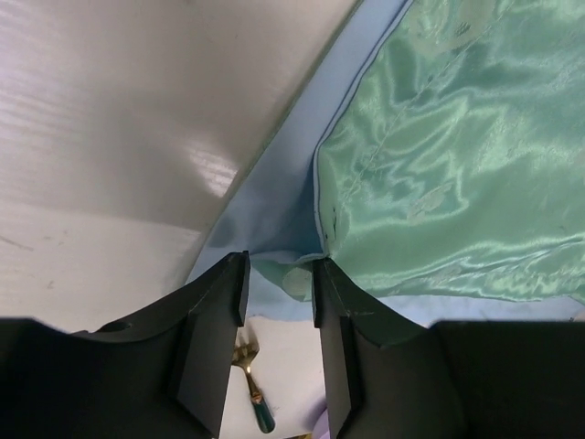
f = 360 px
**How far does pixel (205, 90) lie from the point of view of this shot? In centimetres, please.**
10.9 centimetres from the camera.

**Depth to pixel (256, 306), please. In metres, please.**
Roughly 0.194 metres from the viewpoint.

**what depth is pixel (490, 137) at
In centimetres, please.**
The camera is 16.7 centimetres from pixel (490, 137).

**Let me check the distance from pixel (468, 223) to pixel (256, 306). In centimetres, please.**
roughly 12.9 centimetres

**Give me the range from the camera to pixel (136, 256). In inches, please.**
About 5.7 inches from the camera.

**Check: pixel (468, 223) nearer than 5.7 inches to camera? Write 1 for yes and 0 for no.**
0

